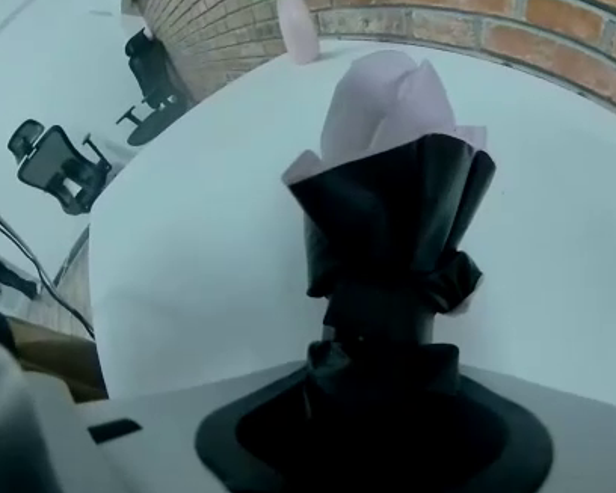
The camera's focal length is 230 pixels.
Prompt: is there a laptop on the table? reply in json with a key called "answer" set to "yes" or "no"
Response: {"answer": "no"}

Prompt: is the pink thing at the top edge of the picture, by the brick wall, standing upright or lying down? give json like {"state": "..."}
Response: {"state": "upright"}

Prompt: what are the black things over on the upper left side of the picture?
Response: they're black office chairs with headrests.

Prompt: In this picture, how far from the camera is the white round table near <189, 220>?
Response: 216 millimetres

